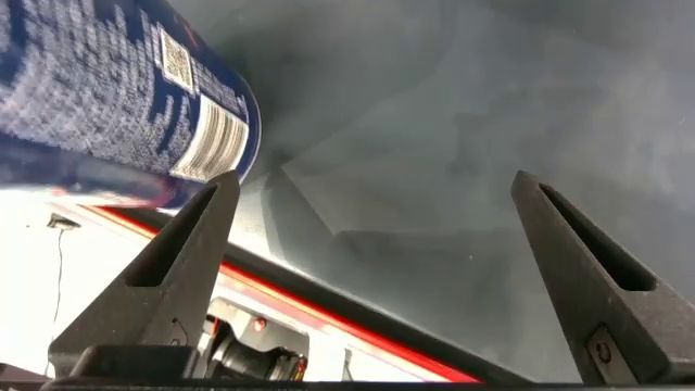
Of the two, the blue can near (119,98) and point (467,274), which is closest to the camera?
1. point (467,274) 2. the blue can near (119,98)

2.

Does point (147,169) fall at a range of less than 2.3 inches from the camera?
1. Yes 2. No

2.

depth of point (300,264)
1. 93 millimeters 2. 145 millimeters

2.

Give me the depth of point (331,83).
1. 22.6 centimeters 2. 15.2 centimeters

2.

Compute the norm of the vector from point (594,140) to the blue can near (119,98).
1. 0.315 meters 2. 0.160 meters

2.

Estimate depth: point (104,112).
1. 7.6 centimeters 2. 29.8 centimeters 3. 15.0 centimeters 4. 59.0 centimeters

1.

